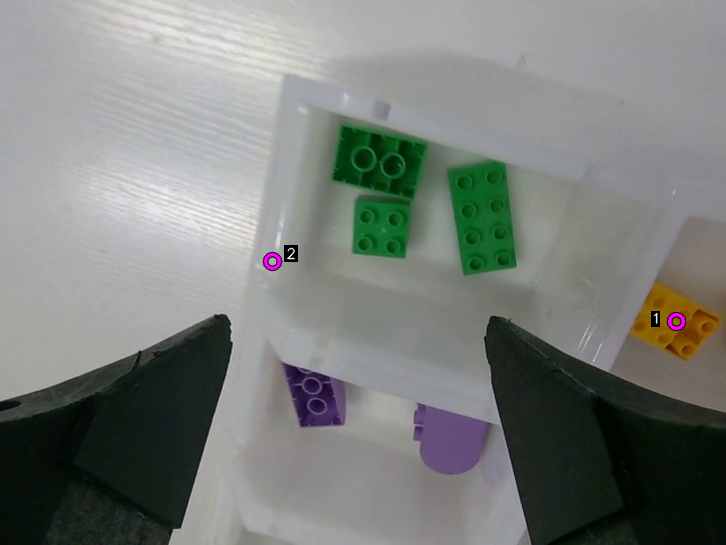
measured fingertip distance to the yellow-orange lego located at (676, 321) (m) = 0.201
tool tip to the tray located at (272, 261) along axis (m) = 0.078
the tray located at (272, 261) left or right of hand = left
